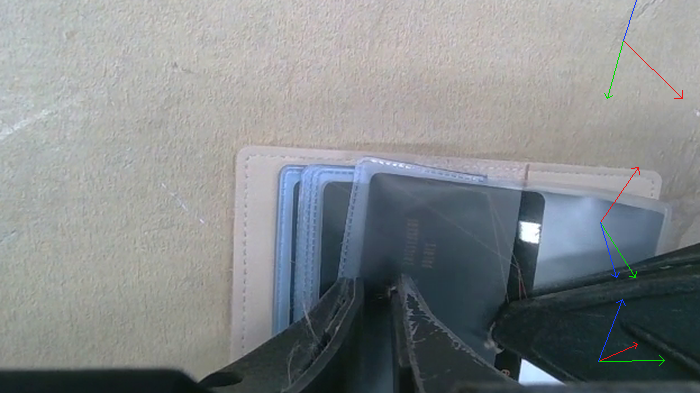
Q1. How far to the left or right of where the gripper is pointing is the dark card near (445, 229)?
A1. Roughly 23 mm to the right for the dark card near (445, 229).

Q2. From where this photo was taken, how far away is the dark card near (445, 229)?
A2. Somewhere near 163 mm.

